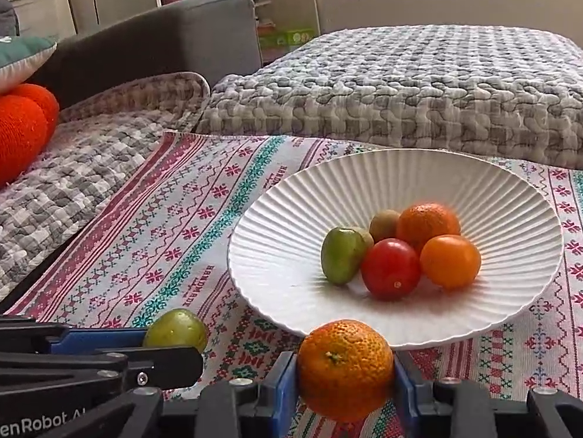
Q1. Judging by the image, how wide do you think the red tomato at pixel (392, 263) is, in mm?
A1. Around 35 millimeters across.

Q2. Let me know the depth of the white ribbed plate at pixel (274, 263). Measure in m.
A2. Maybe 0.28 meters.

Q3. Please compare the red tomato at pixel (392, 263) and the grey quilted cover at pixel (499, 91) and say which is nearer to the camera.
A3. The red tomato is nearer the lens.

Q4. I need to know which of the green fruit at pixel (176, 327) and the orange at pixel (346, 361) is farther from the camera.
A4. The green fruit, by depth.

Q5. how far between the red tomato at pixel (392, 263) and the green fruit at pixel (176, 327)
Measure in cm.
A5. roughly 13 centimeters

